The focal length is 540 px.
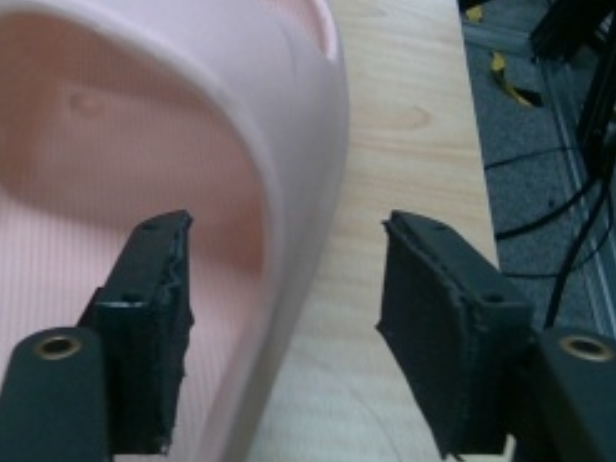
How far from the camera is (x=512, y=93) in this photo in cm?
124.2

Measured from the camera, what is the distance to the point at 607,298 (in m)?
1.01

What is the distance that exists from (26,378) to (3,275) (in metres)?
0.10

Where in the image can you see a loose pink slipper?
[143,146]

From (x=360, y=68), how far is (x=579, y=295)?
904mm

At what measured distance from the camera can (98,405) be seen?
0.184 feet

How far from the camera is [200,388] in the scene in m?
0.13

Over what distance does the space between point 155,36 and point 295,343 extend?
9.7cm

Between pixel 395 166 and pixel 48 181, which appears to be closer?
pixel 48 181

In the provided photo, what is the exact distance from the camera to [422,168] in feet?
0.70

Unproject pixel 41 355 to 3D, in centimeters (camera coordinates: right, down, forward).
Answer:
(-3.2, 1.5, 6.2)

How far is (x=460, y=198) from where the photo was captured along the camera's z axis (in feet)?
0.68

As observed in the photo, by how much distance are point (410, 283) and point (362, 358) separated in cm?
8.1

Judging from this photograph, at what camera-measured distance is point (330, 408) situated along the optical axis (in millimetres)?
154

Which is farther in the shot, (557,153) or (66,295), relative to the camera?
(557,153)

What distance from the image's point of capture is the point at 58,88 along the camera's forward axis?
0.14 metres

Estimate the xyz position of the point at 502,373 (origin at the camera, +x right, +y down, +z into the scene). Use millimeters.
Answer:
(25, 19, 75)

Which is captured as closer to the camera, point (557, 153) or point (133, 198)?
point (133, 198)
